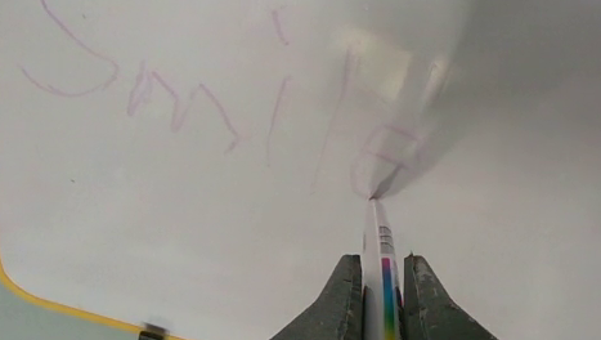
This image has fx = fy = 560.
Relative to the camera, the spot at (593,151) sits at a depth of 188 millimeters.
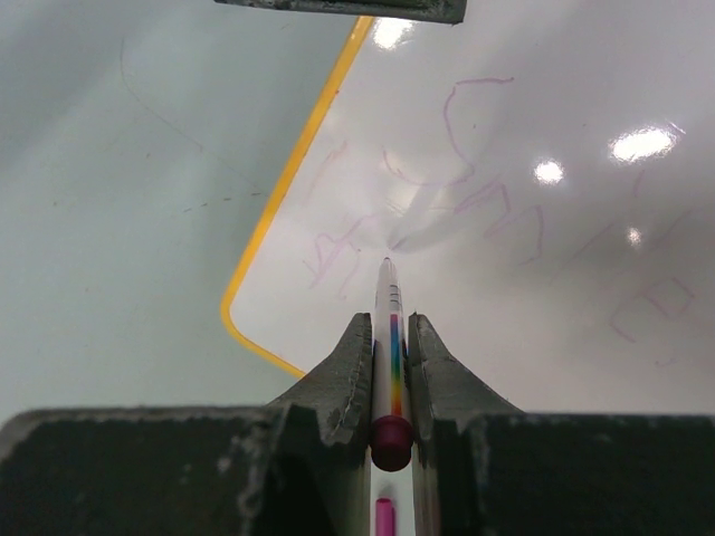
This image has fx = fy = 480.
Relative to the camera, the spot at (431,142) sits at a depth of 202 millimeters.
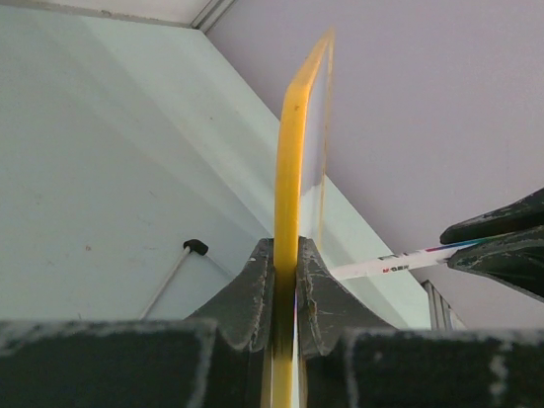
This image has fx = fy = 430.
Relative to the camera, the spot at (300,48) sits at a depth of 833 millimeters.
